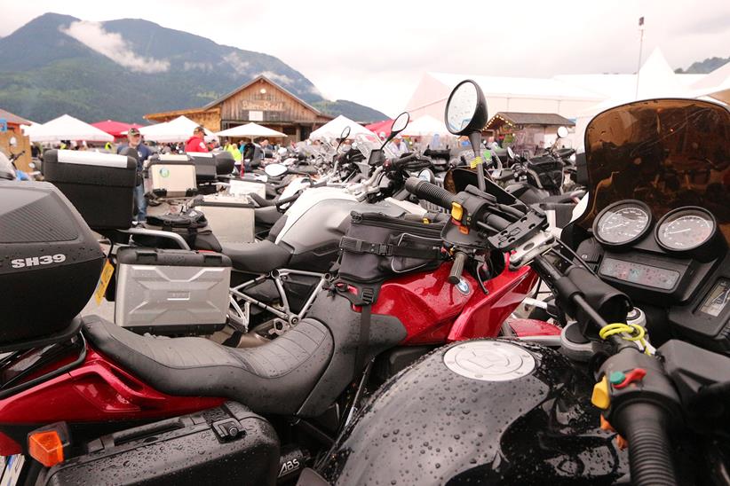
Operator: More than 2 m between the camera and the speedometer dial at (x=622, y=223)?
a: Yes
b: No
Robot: b
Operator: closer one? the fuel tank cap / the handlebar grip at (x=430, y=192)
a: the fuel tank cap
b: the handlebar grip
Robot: a
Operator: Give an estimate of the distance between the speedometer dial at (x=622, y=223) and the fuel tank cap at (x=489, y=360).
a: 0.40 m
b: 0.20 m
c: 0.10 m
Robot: a
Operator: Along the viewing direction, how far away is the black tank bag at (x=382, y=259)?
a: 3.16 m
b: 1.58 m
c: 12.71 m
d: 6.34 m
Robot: b
